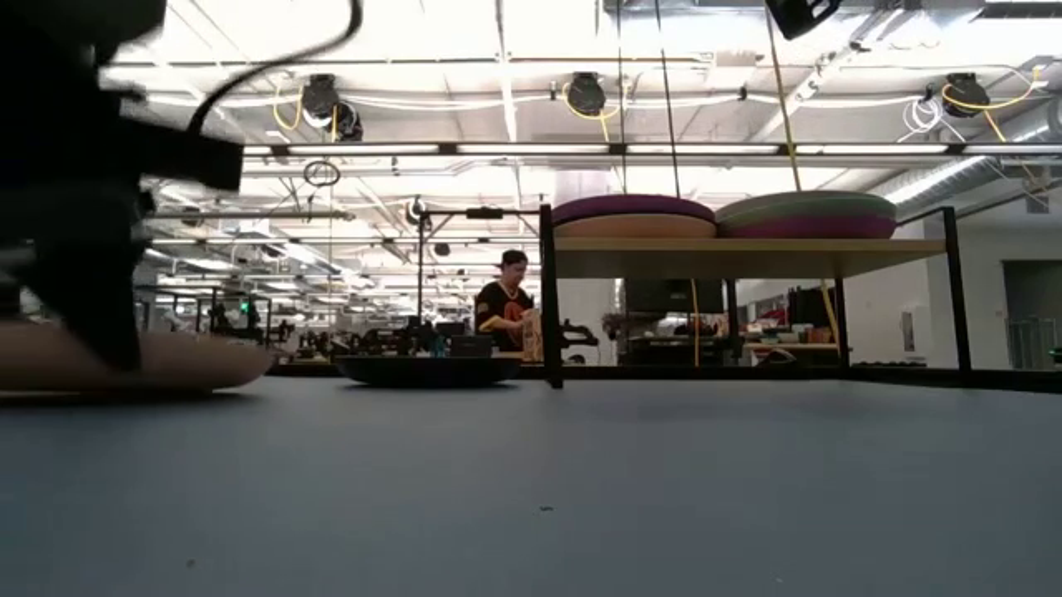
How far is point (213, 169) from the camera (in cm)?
28.4
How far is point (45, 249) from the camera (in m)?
0.24
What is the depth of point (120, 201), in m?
0.21
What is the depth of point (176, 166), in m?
0.28
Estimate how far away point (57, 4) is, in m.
0.20
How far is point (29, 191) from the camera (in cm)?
19.6
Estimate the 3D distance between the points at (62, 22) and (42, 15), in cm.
0.6
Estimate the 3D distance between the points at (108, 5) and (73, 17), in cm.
1.9
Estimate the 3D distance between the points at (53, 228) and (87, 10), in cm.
8.3
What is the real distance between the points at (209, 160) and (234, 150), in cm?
1.4
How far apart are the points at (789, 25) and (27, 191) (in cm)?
40.7
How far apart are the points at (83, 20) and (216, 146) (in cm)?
7.7
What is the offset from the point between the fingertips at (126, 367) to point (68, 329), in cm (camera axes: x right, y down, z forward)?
-0.9, -2.2, -2.7
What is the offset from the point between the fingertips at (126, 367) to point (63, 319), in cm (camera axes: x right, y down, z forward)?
-0.9, -2.7, -3.0
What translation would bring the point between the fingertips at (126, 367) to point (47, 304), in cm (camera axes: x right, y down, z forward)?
-1.1, -3.5, -3.6
